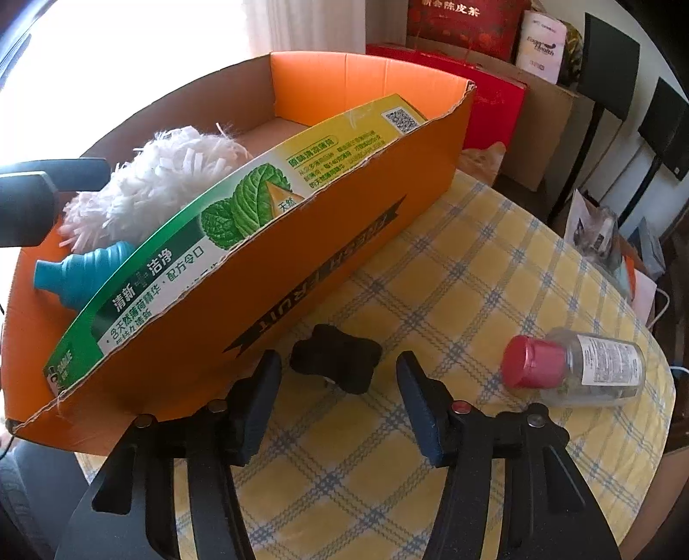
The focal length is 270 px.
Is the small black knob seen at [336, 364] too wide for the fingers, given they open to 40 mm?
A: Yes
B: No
B

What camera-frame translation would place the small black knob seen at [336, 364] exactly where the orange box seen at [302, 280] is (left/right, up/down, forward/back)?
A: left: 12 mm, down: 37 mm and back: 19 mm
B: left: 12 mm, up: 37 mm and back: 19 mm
B

